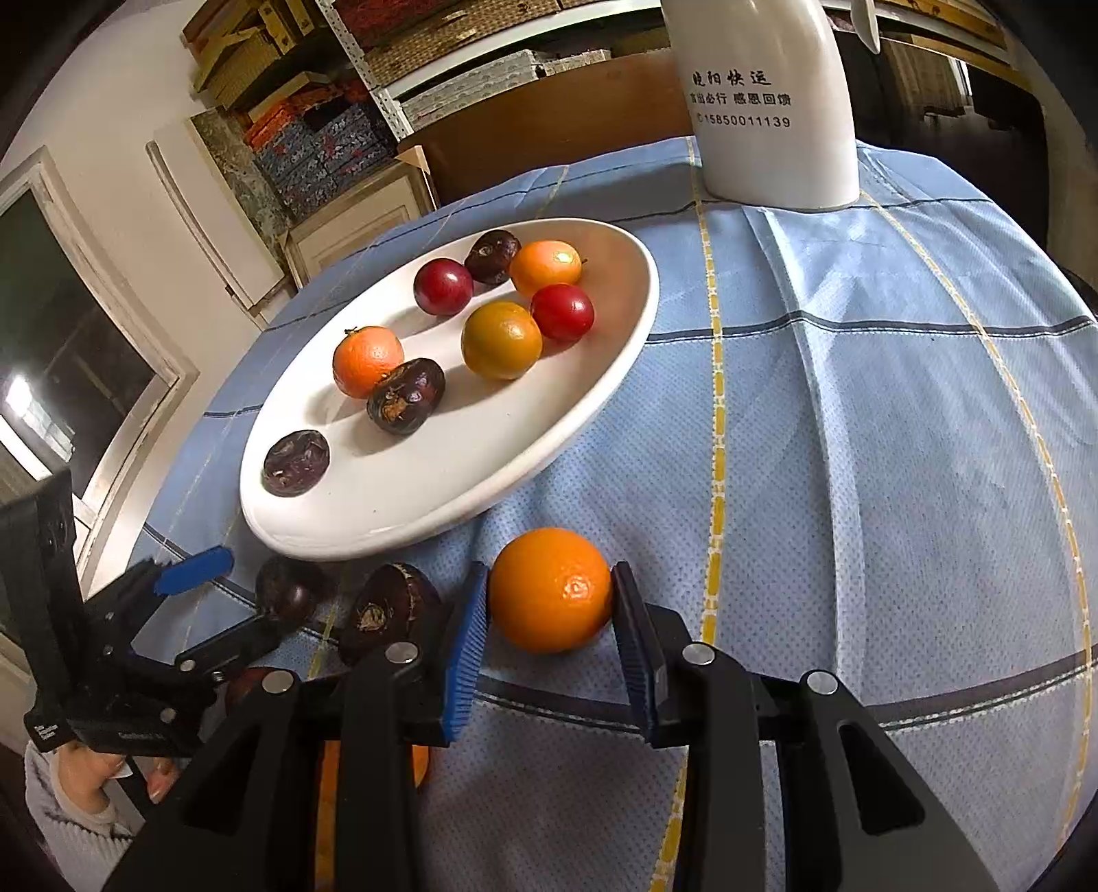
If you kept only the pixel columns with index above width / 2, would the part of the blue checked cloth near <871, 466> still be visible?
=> yes
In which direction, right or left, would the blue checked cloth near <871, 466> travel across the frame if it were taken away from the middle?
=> right
